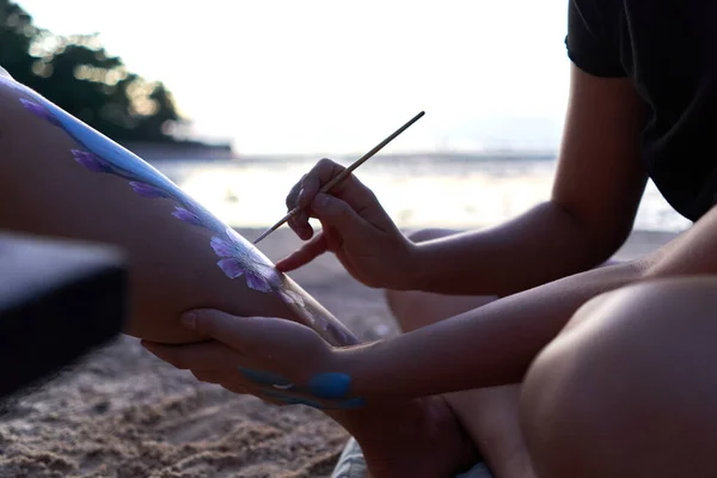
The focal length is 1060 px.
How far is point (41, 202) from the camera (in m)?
0.737
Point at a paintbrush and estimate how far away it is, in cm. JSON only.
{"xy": [342, 175], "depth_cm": 83.9}
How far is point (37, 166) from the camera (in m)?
0.746
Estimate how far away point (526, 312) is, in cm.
69.2
